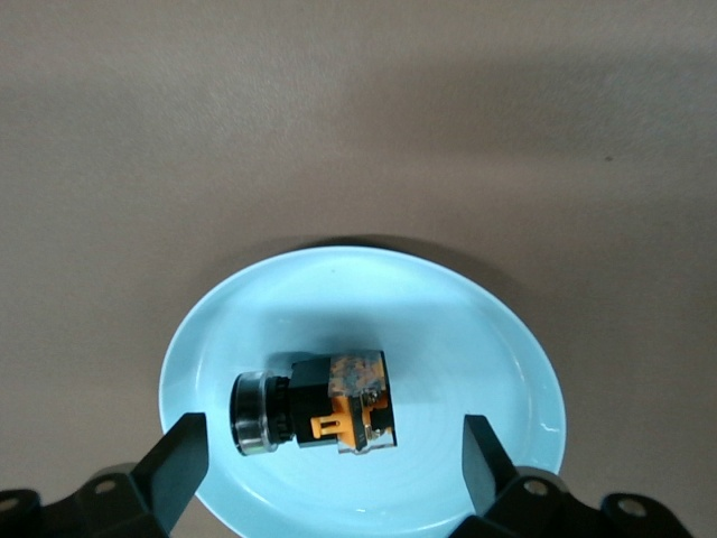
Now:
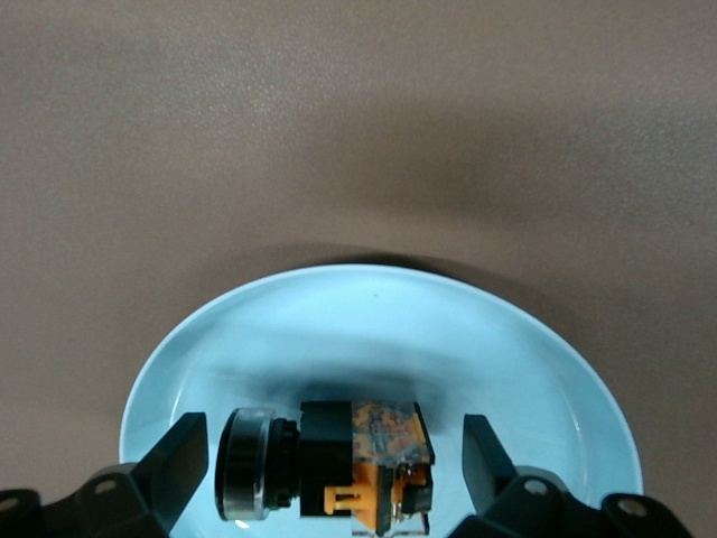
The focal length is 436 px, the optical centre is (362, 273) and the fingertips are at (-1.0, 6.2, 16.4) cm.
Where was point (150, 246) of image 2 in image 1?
[157, 259]
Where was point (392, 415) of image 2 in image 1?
[362, 362]
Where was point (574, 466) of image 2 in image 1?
[517, 393]
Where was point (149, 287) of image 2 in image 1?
[163, 290]
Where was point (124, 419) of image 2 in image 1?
[160, 391]
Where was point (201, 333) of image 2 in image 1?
[207, 318]
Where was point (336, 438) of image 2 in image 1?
[317, 383]
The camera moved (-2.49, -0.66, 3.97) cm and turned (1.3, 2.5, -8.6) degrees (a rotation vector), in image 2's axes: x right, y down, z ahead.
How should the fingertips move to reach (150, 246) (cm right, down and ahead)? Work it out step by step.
Same point in image 1: (157, 259)
Lens distortion: small, but the point shifts too little to triangulate reliably
Estimated depth ≈ 15.2 cm
Right of the camera = (x - centre x) · depth / focal length = (150 - 362) · 15.2 / 436 = -7.4 cm
Down from the camera = (y - centre y) · depth / focal length = (246 - 273) · 15.2 / 436 = -0.9 cm
From the fingertips = (right, down, depth) - fingertips = (-7.4, -0.9, 15.2) - (-1.0, 6.2, 16.4) = (-6.4, -7.1, -1.2) cm
Would the fingertips close on that exact spot? no
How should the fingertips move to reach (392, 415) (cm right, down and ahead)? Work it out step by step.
Same point in image 1: (362, 362)
Lens distortion: small
Without the rotation = (362, 362) rotated by (-1.3, -2.5, 8.6) degrees = (329, 370)
Shift in x = 329 - 392 = -63 px
Pixels from centre = 329 - 362 = -33 px
Depth = (focal length · move right - pixels from centre · move ahead) / shift = (436 · (-2.49) - (-33) · 3.97) / (-63) = (-1085.64 - (-131.01)) / (-63) = -954.63 / (-63) = 15.2 cm
Right of the camera = (x - centre x) · depth / focal length = (392 - 362) · 15.2 / 436 = 1.0 cm
Down from the camera = (y - centre y) · depth / focal length = (415 - 273) · 15.2 / 436 = 5.0 cm
From the fingertips = (right, down, depth) - fingertips = (1.0, 5.0, 15.2) - (-1.0, 6.2, 16.4) = (2.0, -1.2, -1.2) cm
Would the fingertips close on that exact spot? maybe
